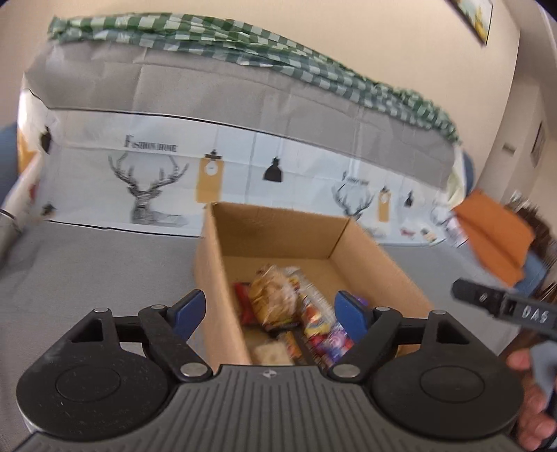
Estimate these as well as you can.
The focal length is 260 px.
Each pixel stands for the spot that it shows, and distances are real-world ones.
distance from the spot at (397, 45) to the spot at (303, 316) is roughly 43 in
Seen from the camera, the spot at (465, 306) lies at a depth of 22 in.
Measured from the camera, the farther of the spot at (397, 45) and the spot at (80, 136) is the spot at (397, 45).
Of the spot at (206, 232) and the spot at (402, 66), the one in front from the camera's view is the spot at (206, 232).
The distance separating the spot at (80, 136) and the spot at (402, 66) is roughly 46 in.
